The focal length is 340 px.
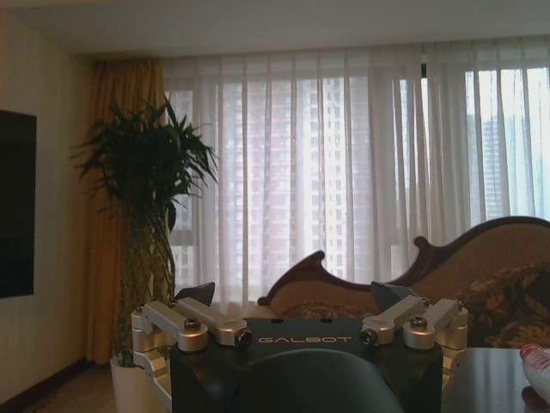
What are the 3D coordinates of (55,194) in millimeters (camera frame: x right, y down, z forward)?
(-1483, -105, 2243)

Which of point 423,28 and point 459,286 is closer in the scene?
point 459,286

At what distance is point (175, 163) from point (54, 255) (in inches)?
45.57

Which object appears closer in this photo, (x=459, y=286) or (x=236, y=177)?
(x=459, y=286)

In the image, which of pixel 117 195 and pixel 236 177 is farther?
pixel 236 177

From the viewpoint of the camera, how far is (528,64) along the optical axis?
8.038 feet

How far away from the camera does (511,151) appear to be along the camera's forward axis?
2.428 metres

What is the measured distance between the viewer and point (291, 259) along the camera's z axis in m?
2.481

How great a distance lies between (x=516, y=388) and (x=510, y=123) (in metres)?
2.548

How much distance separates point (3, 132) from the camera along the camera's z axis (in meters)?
1.697

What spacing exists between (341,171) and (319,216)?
1.215 ft

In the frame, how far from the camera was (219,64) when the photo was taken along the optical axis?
2648 mm

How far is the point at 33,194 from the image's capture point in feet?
5.788

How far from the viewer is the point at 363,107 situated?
252.5 centimetres

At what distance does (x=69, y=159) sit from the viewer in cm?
236.8

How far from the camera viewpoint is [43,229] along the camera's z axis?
7.063ft

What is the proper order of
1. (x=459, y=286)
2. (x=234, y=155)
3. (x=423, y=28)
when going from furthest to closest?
(x=234, y=155), (x=423, y=28), (x=459, y=286)

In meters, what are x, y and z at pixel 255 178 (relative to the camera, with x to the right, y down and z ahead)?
(-0.164, -0.237, 2.571)

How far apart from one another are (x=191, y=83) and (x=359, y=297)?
6.697ft

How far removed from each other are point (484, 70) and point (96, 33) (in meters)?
2.706

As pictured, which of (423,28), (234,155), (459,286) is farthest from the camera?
(234,155)

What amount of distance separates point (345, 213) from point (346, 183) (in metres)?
0.223

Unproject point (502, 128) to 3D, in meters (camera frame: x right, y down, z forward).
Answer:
(1.634, -0.589, 2.445)
